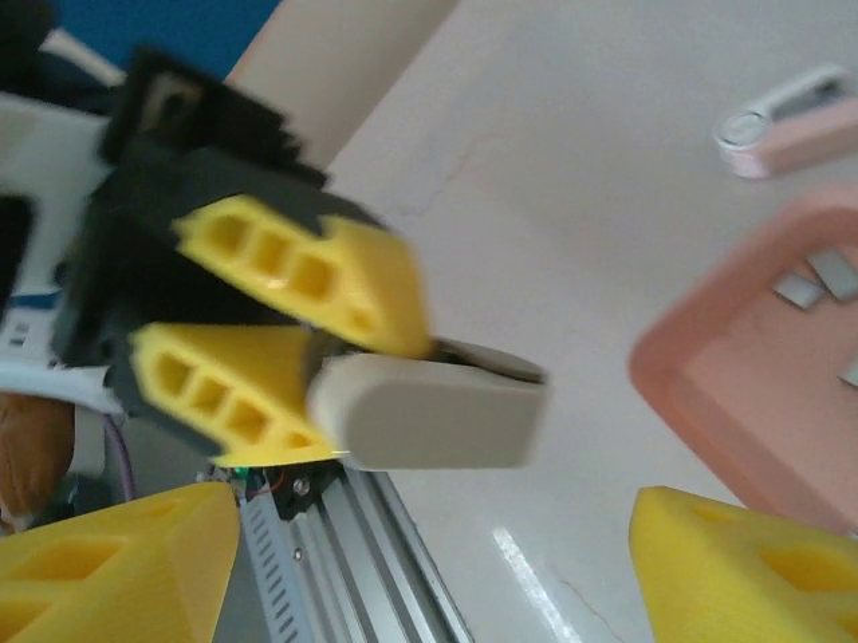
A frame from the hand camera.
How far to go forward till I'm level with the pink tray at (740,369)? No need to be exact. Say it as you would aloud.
sixteen centimetres
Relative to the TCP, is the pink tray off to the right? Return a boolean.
true
